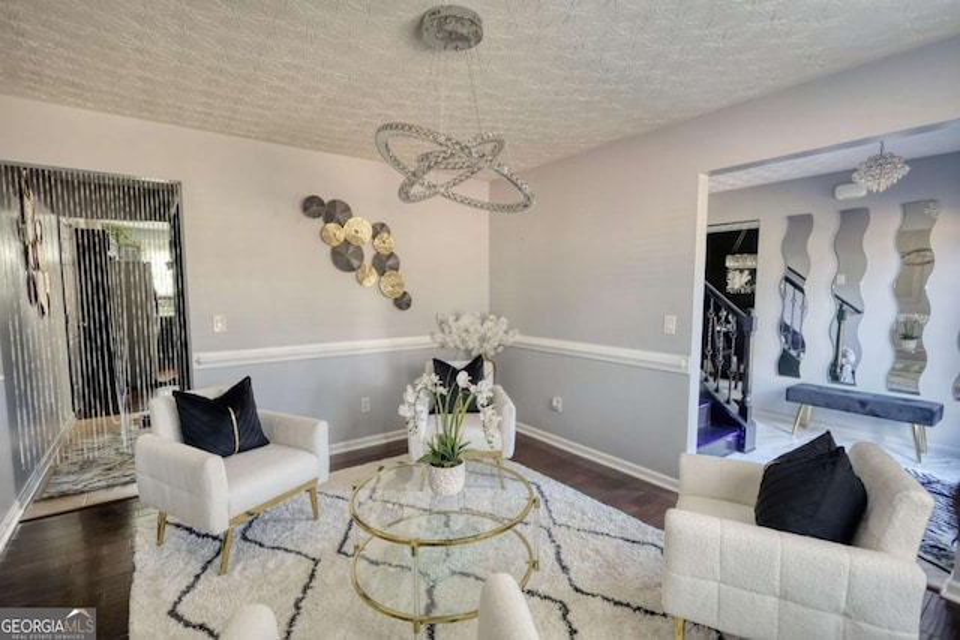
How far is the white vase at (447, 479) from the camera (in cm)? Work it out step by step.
Edges: (428, 479), (466, 479)
Physical span ~ 18.0 cm
Span in pixels = 466 - 428 = 38 px
Focal length ~ 430 px
Depth = focal length * physical span / span in pixels = 430 * 18.0 / 38 = 203.7 cm
